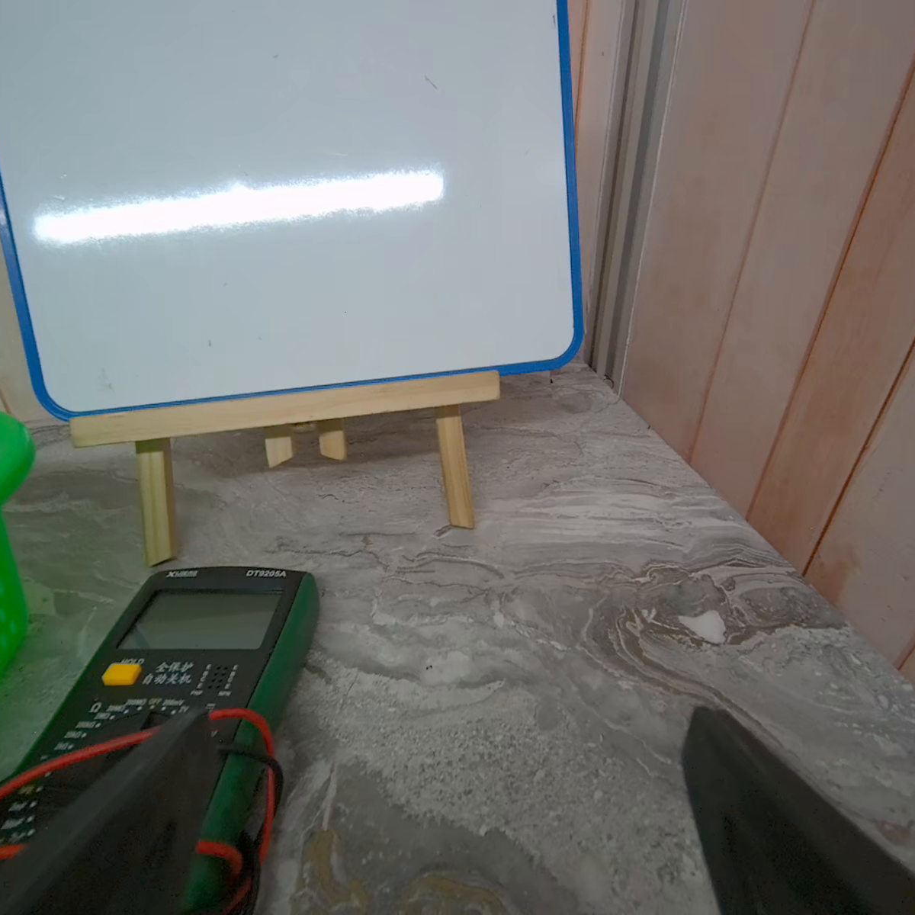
> Is the wooden easel right of the gripper or left of it?
left
> Is the black multimeter right of the gripper or left of it?
left
> camera to the wooden easel distance pls
In centimetres, please.
27.1 cm
> How far ahead, along the approach direction, is the black multimeter from the gripper fingers? In centimetres, please.
10.6 cm
